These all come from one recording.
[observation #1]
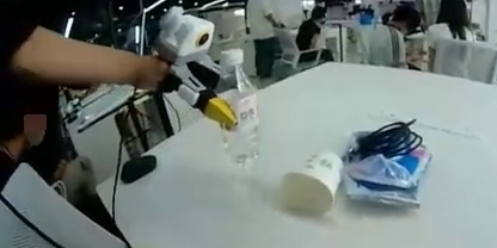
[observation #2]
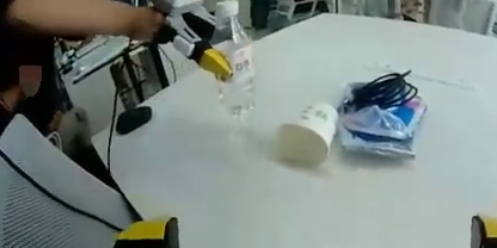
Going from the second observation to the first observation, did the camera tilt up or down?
Up
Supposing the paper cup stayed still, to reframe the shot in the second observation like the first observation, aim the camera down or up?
Up
